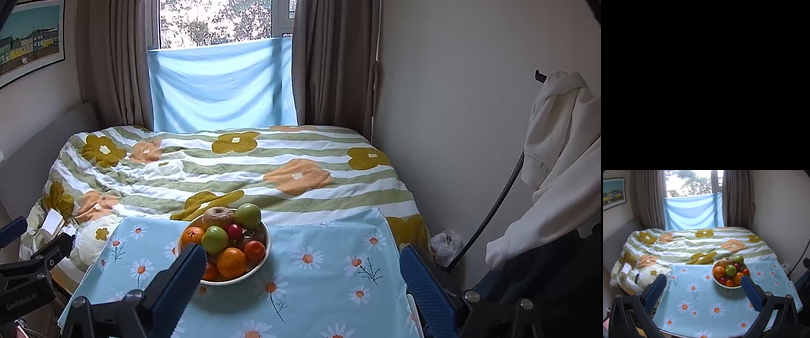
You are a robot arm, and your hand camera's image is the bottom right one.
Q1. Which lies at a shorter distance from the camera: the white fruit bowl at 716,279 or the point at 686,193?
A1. The white fruit bowl at 716,279.

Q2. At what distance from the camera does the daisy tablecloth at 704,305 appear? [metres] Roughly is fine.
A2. About 0.32 meters.

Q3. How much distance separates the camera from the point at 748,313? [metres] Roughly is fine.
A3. About 0.27 meters.

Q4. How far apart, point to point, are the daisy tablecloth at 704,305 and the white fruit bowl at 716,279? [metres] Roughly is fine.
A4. About 0.14 meters.

